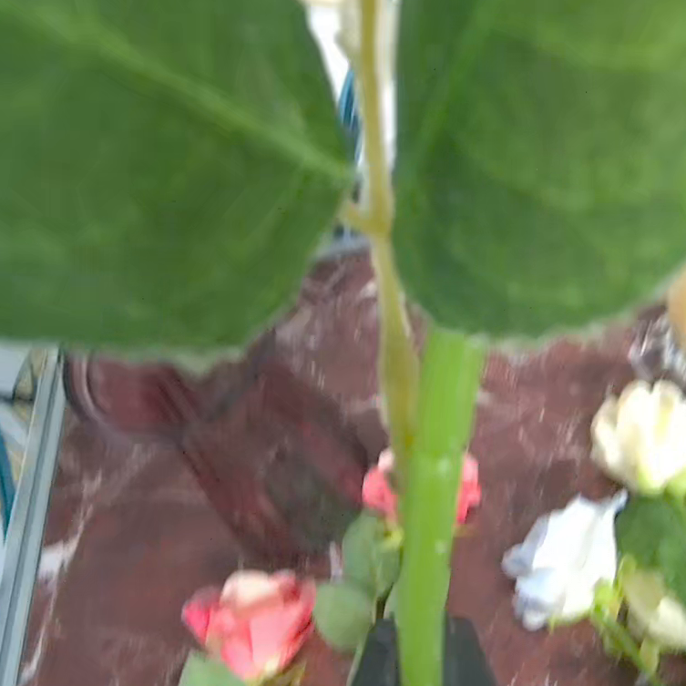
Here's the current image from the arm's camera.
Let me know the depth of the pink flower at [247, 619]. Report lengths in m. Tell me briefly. Looks like 0.364 metres.
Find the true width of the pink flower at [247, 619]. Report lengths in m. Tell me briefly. 0.059 metres, roughly.
